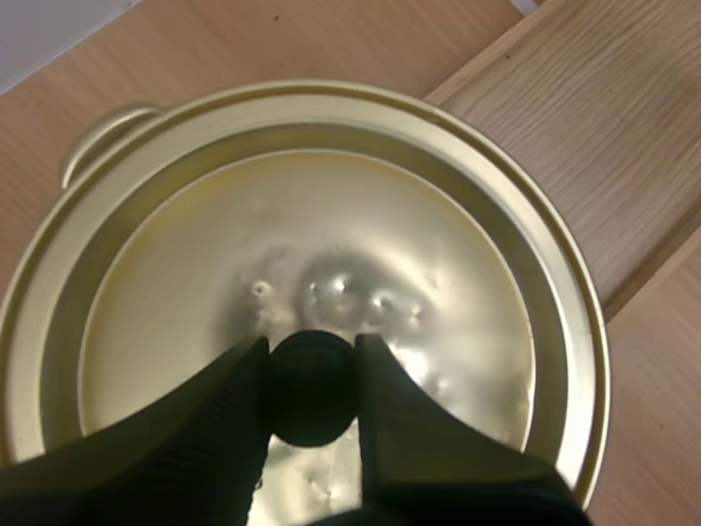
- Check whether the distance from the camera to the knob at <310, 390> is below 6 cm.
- no
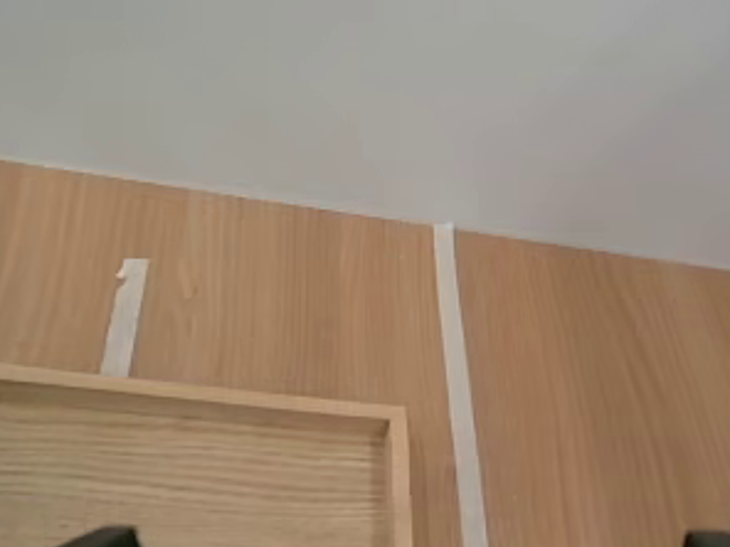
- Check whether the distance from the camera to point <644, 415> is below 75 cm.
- yes
